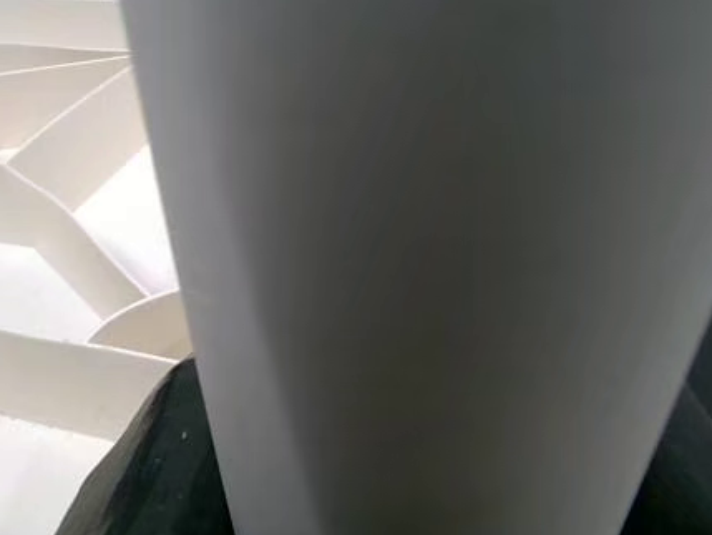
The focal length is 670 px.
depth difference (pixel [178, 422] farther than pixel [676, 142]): 0.8 inches
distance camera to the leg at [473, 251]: 1.8 inches
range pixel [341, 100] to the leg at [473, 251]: 0.5 inches
